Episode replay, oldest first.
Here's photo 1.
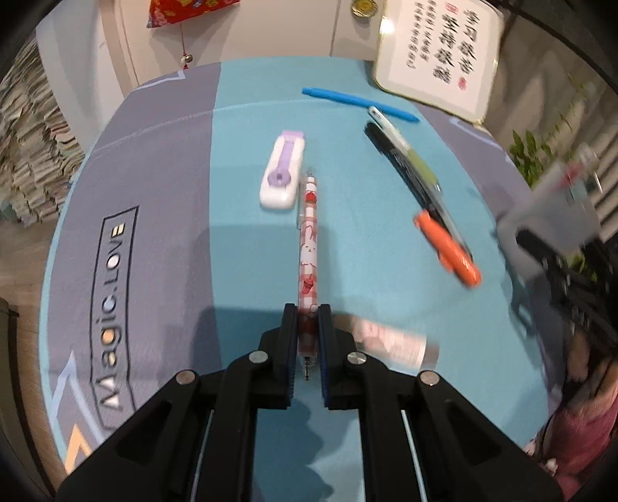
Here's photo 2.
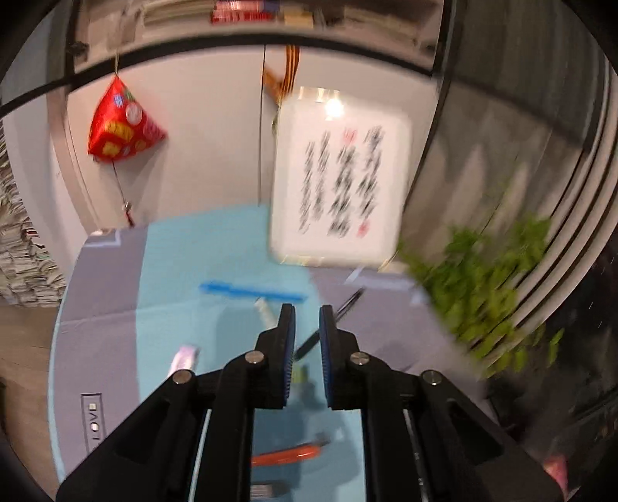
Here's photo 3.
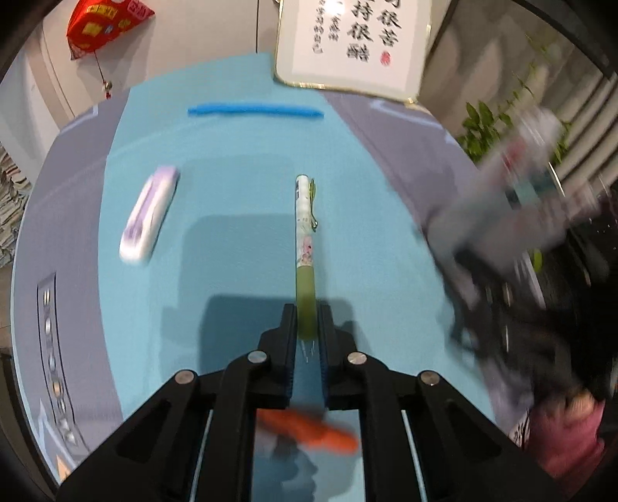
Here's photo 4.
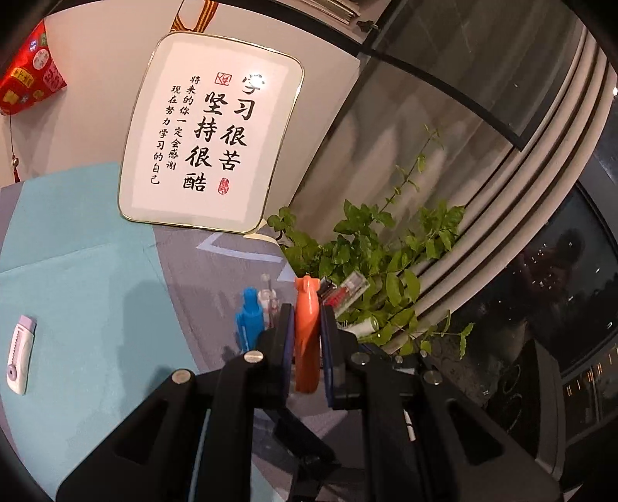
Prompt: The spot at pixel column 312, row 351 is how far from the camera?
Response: 11 cm

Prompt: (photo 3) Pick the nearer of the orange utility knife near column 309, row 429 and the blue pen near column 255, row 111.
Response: The orange utility knife

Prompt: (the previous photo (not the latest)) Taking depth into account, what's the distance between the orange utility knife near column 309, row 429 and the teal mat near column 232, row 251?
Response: 12 cm

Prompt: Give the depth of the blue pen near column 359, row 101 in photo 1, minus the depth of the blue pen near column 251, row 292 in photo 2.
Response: -7 cm

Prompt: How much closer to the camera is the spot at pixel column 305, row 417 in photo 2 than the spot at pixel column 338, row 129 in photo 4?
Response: 55 cm

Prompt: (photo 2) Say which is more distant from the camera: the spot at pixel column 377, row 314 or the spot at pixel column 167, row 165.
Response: The spot at pixel column 167, row 165

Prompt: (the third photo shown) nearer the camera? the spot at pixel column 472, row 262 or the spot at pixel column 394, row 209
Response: The spot at pixel column 472, row 262

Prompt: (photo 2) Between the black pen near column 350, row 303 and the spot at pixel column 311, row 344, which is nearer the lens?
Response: The spot at pixel column 311, row 344

